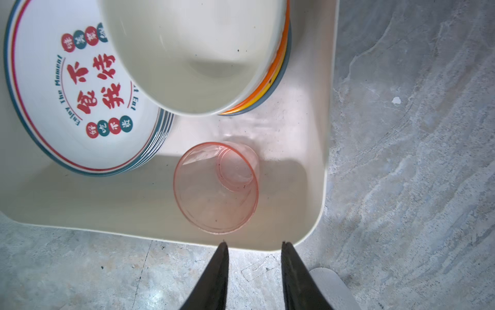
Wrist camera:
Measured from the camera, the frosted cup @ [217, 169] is 219 millimeters away.
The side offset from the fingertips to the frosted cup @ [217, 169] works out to 44 millimeters to the left.
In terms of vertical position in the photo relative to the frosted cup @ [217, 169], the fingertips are further down.
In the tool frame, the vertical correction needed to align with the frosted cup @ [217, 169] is 29 millimeters down.
